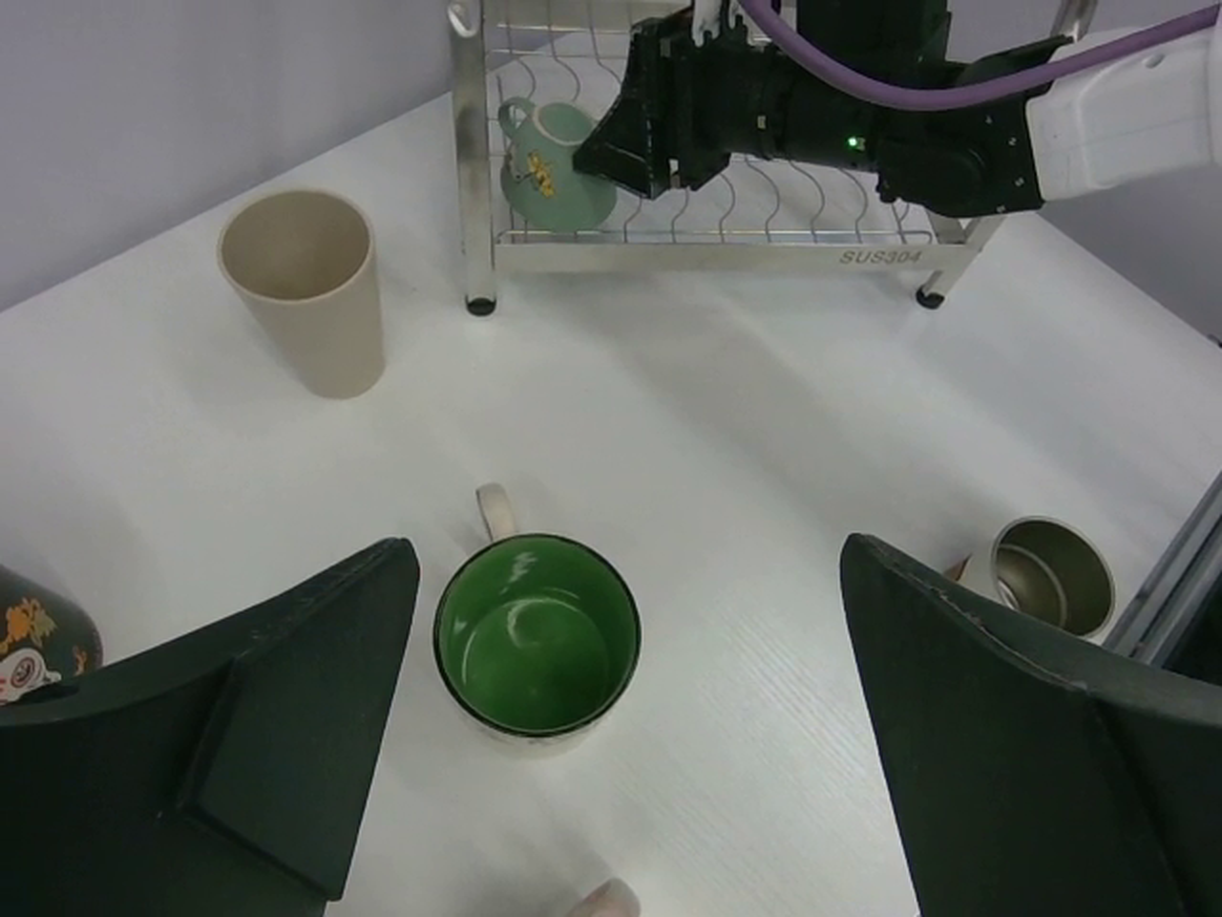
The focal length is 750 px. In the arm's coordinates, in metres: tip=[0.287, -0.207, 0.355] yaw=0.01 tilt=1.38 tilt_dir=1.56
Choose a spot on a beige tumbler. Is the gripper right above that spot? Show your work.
Beige tumbler: pixel (294, 253)
Going straight down, the gripper lands at: (570, 768)
Error right in the image ≈ -0.191 m
Error up in the image ≈ 0.292 m
Image right, in the arm's axes = (cos(yaw), sin(yaw)) = (cos(0.01), sin(0.01)) = (1.000, 0.010)
Image up, in the arm's axes = (-sin(yaw), cos(yaw)) = (-0.010, 1.000)
Move = error right * image right + error up * image up = -0.191 * (1.000, 0.010) + 0.292 * (-0.010, 1.000) = (-0.194, 0.290) m
New position = tip + move = (0.287, -0.207) + (-0.194, 0.290) = (0.093, 0.083) m
Distance to move = sqrt((-0.194)^2 + 0.290^2) = 0.349 m
Lined up (within 0.02 m)? 0.349 >= 0.02, so no
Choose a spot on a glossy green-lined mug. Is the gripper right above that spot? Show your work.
Glossy green-lined mug: pixel (537, 631)
Going straight down, the gripper lands at: (570, 768)
Error right in the image ≈ -0.024 m
Error up in the image ≈ 0.079 m
Image right, in the arm's axes = (cos(yaw), sin(yaw)) = (cos(0.01), sin(0.01)) = (1.000, 0.010)
Image up, in the arm's axes = (-sin(yaw), cos(yaw)) = (-0.010, 1.000)
Move = error right * image right + error up * image up = -0.024 * (1.000, 0.010) + 0.079 * (-0.010, 1.000) = (-0.025, 0.079) m
New position = tip + move = (0.287, -0.207) + (-0.025, 0.079) = (0.262, -0.128) m
Distance to move = sqrt((-0.025)^2 + 0.079^2) = 0.083 m
Lined up (within 0.02 m)? 0.083 >= 0.02, so no
